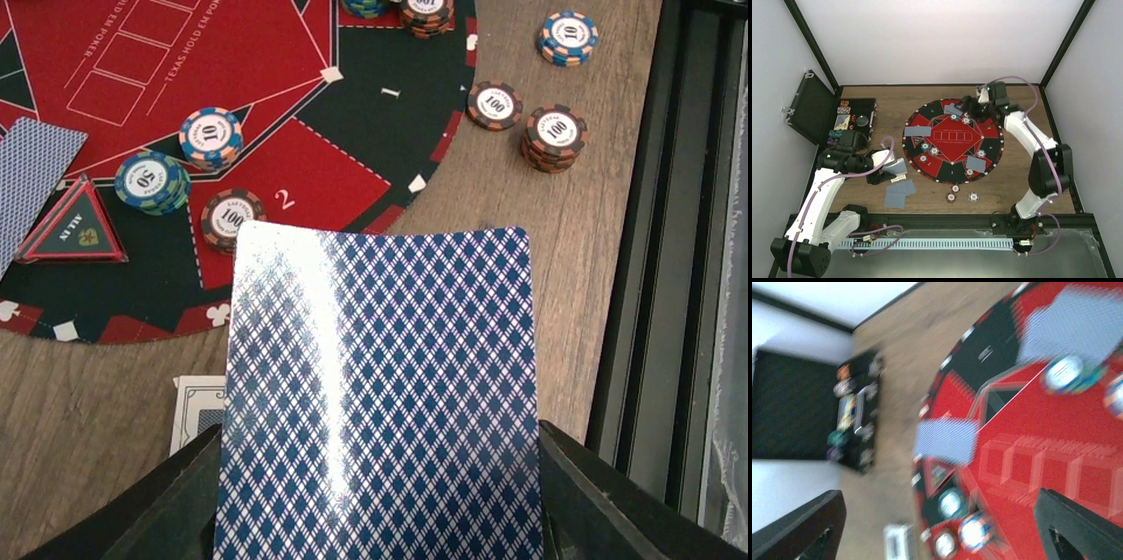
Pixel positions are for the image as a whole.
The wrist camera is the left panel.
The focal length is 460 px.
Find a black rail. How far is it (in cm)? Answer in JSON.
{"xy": [674, 290], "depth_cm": 28.7}
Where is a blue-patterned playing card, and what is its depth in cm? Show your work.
Position in the image: (374, 397)
Endpoints: (226, 390), (535, 390)
Size in pixels = 535 - 226 = 309 px
Physical size ≈ 5.6 cm
Depth = focal length · physical size / size in pixels = 460 · 5.6 / 309 = 8.3 cm
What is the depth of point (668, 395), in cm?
26.9
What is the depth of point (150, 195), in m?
0.284
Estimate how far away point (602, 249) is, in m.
0.297
